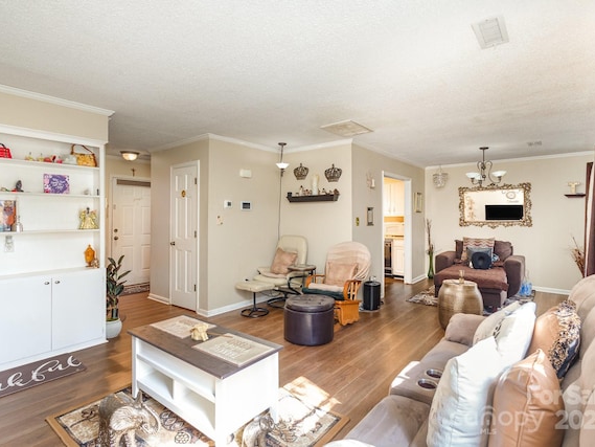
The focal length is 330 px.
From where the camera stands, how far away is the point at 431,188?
716 centimetres

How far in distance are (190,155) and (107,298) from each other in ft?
7.26

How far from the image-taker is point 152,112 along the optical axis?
11.8ft

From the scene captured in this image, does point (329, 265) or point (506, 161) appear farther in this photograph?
point (506, 161)

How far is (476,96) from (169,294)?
4.79 meters

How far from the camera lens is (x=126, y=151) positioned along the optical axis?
5.34m

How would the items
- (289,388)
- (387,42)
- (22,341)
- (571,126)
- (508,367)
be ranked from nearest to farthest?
(508,367)
(387,42)
(289,388)
(22,341)
(571,126)

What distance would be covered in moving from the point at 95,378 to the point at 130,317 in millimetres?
1750

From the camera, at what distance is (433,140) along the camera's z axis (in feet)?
15.7

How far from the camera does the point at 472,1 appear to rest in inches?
68.6

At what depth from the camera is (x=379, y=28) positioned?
6.57ft

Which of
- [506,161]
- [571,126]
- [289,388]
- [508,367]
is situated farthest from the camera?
[506,161]

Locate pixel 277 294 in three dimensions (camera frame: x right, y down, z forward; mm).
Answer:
(-323, 1162, 5315)

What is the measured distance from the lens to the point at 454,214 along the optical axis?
6.85 metres

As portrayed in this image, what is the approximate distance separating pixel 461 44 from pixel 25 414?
3898 mm

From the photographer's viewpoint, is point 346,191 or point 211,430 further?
point 346,191

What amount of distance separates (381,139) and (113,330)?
420cm

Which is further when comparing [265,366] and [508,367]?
[265,366]

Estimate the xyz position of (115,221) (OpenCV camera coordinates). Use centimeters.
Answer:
(-337, -4, 606)

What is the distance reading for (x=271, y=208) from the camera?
5.40m

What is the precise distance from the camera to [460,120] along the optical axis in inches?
151

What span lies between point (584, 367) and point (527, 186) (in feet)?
20.2

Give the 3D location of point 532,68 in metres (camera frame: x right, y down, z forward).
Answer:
(1.83, -1.21, 2.52)
